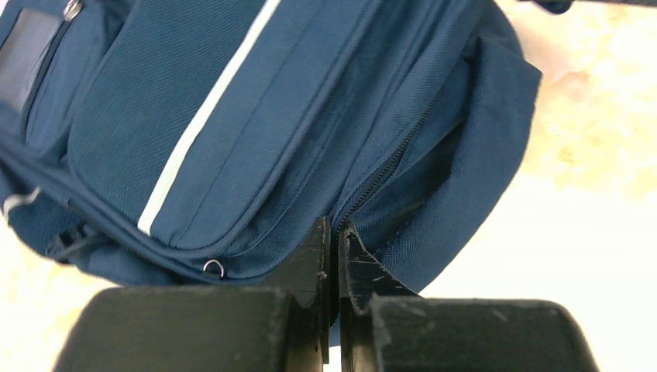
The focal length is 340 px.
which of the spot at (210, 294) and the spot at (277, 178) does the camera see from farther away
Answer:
The spot at (277, 178)
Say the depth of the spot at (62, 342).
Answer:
328 mm
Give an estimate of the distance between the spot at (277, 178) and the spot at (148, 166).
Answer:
80 mm
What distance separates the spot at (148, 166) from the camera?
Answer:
186 mm
